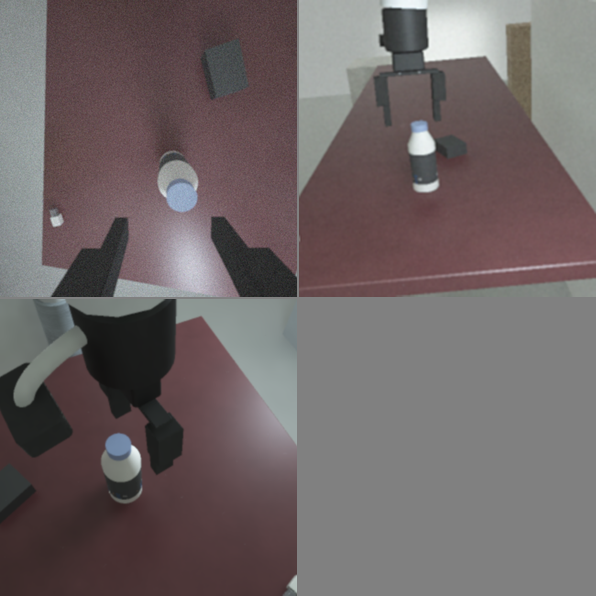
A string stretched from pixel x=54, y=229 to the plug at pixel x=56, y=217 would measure 1.7 in.
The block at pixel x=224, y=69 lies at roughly 8.3 in from the camera.
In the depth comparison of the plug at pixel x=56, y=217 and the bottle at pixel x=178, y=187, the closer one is the bottle.
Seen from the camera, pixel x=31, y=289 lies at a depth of 59.4 in.
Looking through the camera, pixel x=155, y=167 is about 10.7 in away.
